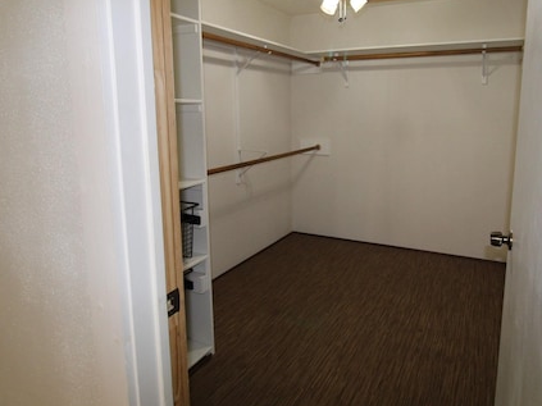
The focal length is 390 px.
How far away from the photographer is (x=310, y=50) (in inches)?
153

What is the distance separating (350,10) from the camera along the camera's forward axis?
348 cm

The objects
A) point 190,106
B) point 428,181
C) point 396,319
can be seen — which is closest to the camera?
point 190,106

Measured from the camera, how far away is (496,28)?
3.03 meters

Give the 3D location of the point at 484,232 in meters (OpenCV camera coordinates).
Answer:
(2.01, 0.28, 3.43)

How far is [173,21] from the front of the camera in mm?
1917

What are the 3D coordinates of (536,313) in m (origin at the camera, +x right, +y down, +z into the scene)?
(0.59, 0.24, 0.81)

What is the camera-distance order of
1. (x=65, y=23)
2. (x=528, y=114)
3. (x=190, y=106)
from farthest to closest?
(x=190, y=106) → (x=528, y=114) → (x=65, y=23)

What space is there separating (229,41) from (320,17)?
1.33 m

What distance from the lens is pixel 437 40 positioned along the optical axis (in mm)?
3273

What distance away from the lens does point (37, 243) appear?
38.7 inches

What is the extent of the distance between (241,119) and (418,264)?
2.10m

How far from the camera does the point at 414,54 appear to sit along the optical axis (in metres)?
3.32

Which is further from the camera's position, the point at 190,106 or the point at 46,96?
the point at 190,106

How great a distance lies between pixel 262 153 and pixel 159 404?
2.98 meters

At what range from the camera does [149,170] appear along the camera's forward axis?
81cm

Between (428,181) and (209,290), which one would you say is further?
(428,181)

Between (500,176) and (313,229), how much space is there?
2.03 meters

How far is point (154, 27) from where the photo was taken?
0.82 m

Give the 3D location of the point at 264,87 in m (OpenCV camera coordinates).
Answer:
(-0.05, -1.13, 3.72)

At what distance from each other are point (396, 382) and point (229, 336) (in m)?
1.08

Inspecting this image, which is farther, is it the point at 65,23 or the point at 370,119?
the point at 370,119

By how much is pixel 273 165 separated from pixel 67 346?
10.3 ft
